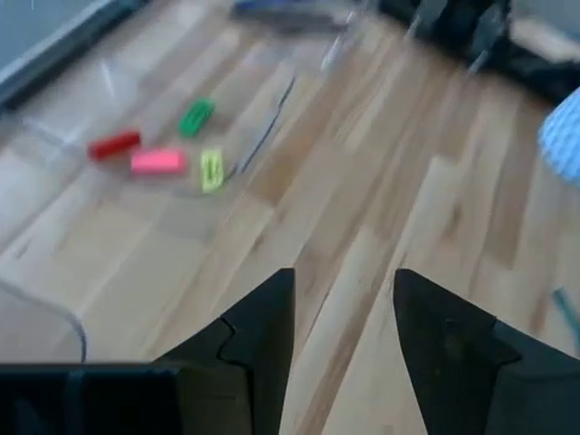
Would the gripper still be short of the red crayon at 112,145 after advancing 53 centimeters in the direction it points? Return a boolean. false
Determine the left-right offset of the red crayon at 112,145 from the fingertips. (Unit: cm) left by 21.0 centimeters
